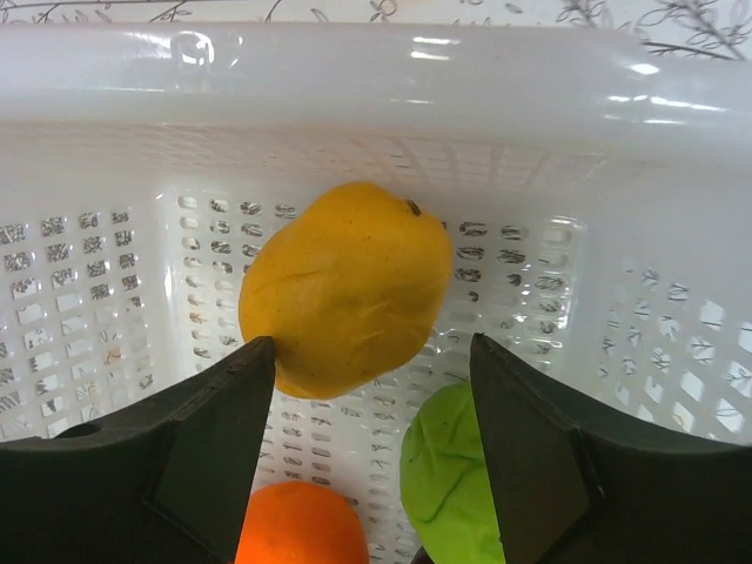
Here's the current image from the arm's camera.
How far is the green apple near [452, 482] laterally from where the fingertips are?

right 1.0 in

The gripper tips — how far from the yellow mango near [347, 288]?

about 1.0 in

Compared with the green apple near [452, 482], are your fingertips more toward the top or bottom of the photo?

top

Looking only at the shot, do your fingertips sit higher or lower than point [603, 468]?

higher

